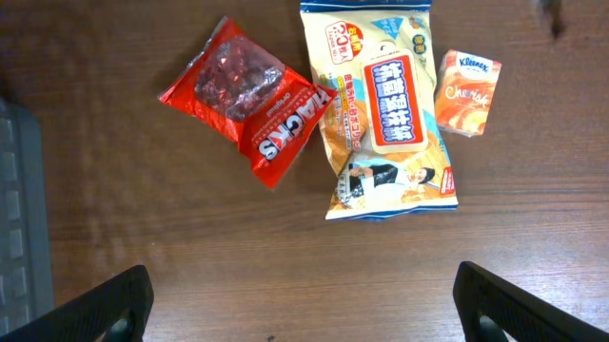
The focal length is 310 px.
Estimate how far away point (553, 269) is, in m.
0.33
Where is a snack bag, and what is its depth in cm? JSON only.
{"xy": [368, 36], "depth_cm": 29.7}
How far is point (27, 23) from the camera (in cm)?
33.9
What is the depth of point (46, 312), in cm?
32.9
